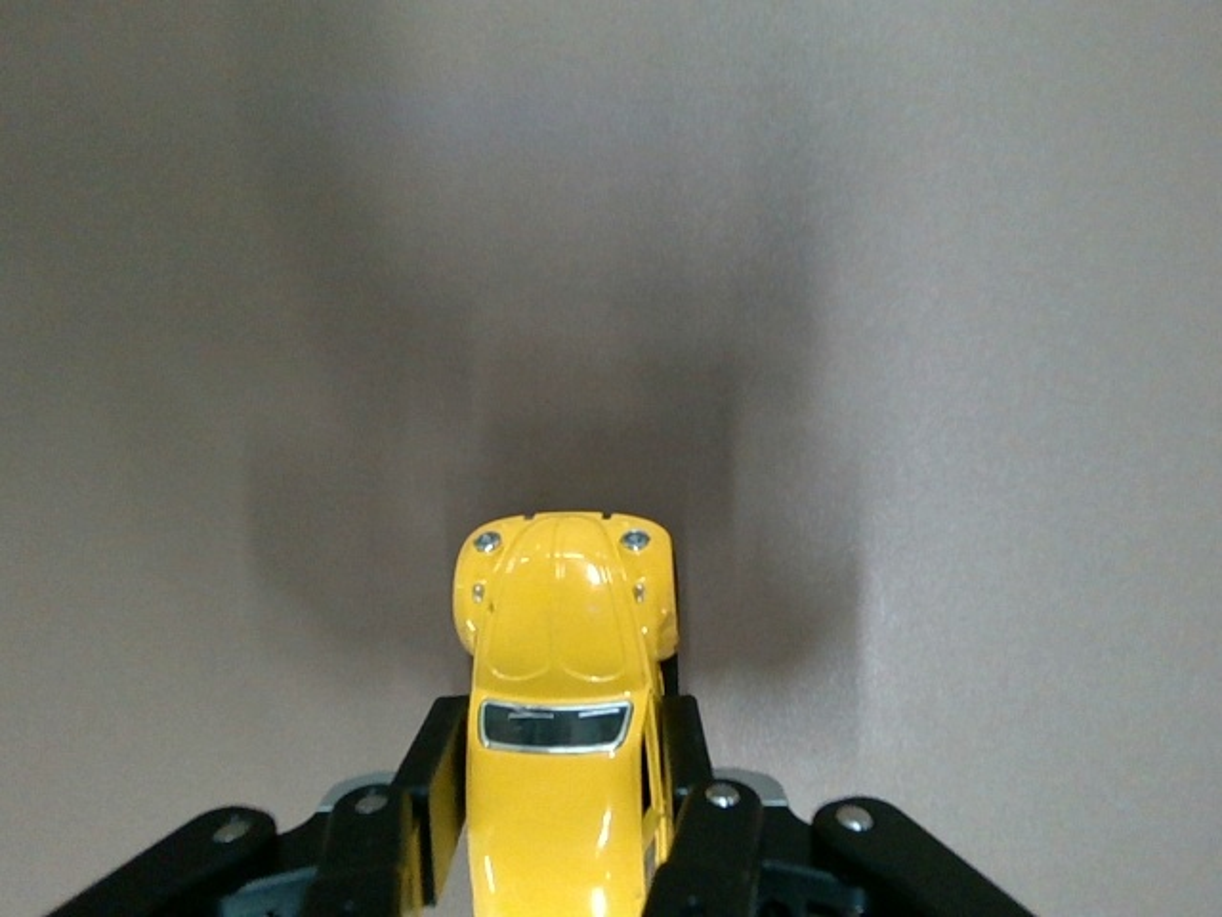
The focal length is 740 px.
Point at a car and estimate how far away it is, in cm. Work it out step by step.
Position in the image: (566, 619)
Opposite edges: (468, 714), (659, 714)
Size in pixels = 659 - 468 = 191 px
Actual size ≈ 3.7 cm
Depth = focal length * actual size / size in pixels = 740 * 3.7 / 191 = 14.3 cm
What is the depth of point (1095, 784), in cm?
15.6
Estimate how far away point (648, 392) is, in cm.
16.1
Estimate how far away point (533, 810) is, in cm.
13.5
